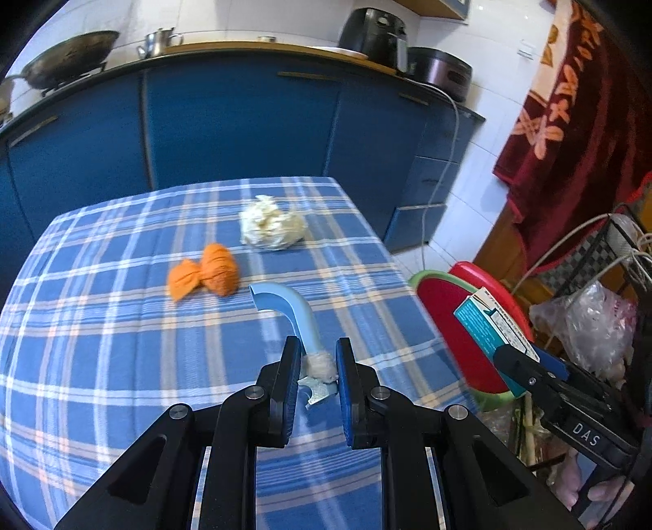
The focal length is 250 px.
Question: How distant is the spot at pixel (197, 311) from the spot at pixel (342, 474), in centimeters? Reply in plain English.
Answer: The vector from the spot at pixel (342, 474) to the spot at pixel (197, 311) has a length of 17.5 centimeters.

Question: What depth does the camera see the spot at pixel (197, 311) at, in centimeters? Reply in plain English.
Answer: The distance between the lens and the spot at pixel (197, 311) is 20.2 centimeters.

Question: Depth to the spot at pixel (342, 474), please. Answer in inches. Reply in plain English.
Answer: The spot at pixel (342, 474) appears at a camera distance of 5.1 inches.

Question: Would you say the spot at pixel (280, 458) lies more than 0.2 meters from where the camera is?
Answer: No

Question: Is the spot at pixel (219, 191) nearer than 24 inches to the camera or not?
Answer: Yes

